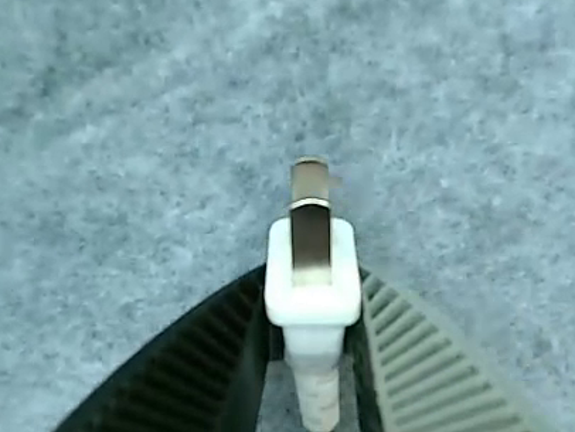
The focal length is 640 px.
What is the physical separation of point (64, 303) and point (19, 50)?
0.049 metres

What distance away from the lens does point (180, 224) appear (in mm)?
116

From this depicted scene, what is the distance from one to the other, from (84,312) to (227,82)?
0.055m

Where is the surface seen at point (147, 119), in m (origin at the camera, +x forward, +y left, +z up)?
(0.106, 0.023, 0.016)

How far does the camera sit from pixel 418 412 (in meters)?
0.089

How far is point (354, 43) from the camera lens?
0.098m

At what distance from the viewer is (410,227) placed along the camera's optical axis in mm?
115

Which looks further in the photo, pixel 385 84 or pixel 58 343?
pixel 58 343

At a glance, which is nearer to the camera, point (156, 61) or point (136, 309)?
point (156, 61)

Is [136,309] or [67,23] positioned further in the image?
[136,309]

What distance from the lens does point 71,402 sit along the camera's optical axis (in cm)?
13.9

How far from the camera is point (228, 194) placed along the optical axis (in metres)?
0.113

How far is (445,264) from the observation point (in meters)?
0.119

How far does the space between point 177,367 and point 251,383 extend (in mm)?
14

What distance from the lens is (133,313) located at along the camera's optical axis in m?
0.126

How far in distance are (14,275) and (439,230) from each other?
0.258ft

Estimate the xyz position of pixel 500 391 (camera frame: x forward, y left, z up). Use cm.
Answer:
(9.1, -3.0, -2.5)

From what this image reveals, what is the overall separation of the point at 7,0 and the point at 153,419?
64 millimetres

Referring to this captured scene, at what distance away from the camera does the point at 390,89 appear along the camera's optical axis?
10.2 cm

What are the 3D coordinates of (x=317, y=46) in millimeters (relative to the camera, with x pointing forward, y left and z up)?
(99, -5, 27)
